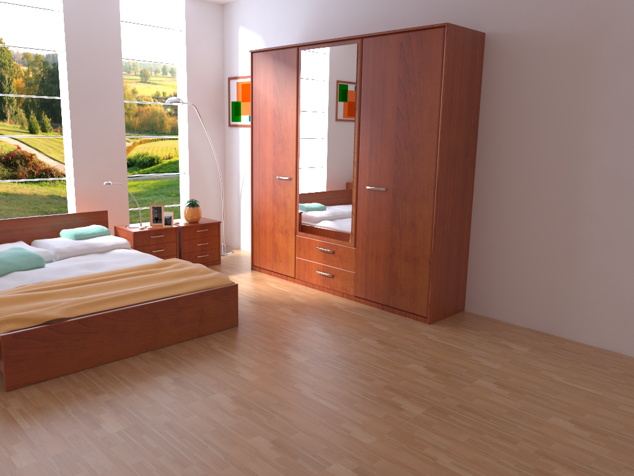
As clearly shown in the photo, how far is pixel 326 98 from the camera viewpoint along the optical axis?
4.26 metres

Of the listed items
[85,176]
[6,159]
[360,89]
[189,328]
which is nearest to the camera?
[189,328]

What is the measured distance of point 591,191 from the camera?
3397 mm

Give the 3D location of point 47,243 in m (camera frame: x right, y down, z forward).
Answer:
(-2.15, 0.04, 4.37)

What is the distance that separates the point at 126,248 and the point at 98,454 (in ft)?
8.35

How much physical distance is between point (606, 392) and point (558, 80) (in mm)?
1894

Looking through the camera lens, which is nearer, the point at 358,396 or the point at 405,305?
the point at 358,396

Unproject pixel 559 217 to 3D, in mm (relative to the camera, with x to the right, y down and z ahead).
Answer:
(1570, -134, 3556)

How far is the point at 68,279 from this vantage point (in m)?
3.52

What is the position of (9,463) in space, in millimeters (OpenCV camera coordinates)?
(-1209, 888, 2159)

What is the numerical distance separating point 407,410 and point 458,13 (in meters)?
2.78

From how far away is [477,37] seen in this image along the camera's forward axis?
146 inches

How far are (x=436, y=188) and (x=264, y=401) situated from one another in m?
1.82

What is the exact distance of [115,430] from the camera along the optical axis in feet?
7.91

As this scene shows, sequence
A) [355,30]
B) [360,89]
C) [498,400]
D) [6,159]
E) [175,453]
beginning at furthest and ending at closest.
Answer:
[6,159], [355,30], [360,89], [498,400], [175,453]

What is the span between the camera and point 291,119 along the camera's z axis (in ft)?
15.0

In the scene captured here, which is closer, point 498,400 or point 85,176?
point 498,400

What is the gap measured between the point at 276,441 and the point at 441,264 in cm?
192

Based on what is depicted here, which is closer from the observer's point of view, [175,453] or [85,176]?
[175,453]

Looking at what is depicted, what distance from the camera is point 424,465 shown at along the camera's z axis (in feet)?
7.23

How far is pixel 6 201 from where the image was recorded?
256 inches

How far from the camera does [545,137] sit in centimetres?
356

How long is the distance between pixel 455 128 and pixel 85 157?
3.33 meters
